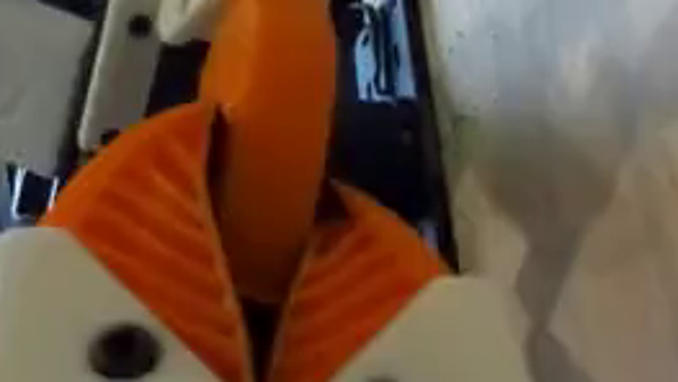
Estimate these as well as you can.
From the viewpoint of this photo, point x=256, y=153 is 7.2 inches away.
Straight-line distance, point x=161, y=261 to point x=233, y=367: 1.0 inches.
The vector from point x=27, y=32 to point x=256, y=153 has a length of 6.6 inches.
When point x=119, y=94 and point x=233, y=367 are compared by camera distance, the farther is point x=119, y=94.
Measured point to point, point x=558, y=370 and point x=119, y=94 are 7.8 inches apart.
